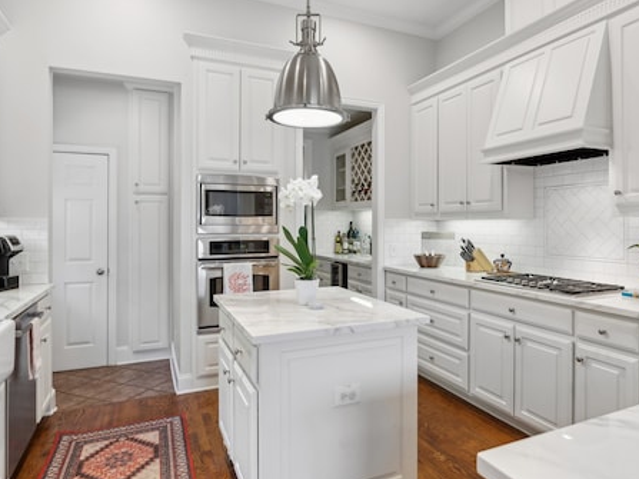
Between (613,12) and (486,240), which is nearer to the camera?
(613,12)

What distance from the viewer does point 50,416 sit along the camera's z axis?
3145 millimetres

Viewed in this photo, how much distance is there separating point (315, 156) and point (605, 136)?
4220 mm

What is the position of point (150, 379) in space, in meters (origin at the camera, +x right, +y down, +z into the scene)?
(-1.44, 1.20, 3.88)

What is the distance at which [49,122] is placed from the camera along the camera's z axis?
3206 mm

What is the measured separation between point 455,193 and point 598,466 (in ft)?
10.6

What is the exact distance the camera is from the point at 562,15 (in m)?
2.67

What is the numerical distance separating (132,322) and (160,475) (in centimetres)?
216

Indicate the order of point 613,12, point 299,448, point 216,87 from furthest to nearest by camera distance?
point 216,87 > point 613,12 > point 299,448

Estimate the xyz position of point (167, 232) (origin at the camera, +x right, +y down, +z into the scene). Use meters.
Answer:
(-1.47, -0.07, 4.37)

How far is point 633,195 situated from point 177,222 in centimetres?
318

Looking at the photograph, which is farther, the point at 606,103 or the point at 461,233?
the point at 461,233

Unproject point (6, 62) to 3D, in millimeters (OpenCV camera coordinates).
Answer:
(-2136, -1216, 3088)

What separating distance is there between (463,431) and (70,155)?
12.8ft

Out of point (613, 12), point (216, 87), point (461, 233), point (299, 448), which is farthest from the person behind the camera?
point (461, 233)

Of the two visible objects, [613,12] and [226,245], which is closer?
[613,12]

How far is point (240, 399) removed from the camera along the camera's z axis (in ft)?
6.50

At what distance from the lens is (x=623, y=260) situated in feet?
9.02

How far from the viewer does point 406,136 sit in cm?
434

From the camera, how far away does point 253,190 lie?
3.68m

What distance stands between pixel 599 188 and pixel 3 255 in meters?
3.85

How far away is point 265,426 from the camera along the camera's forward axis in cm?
174

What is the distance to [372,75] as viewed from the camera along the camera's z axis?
4.18 meters
